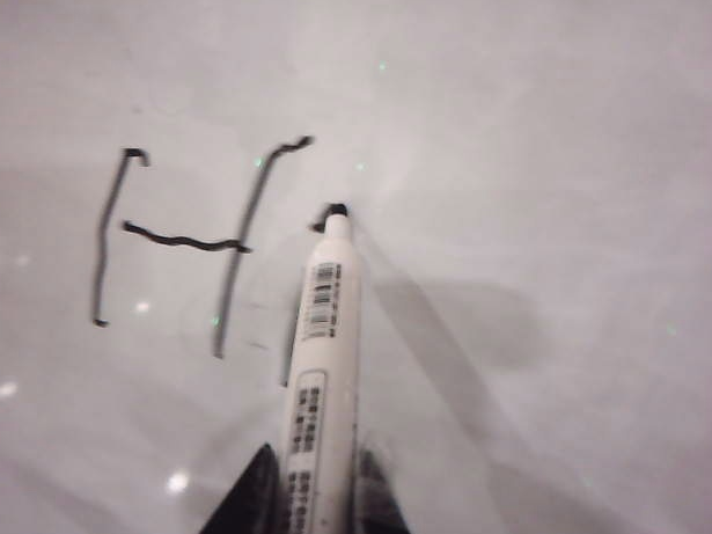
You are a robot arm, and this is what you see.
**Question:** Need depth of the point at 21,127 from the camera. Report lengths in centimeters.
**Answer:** 19.2

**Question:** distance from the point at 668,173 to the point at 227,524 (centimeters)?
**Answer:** 12.5

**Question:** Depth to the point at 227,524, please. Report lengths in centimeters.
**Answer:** 7.8

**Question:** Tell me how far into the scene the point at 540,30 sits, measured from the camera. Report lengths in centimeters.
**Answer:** 12.9

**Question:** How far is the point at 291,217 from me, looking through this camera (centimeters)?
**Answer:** 16.9

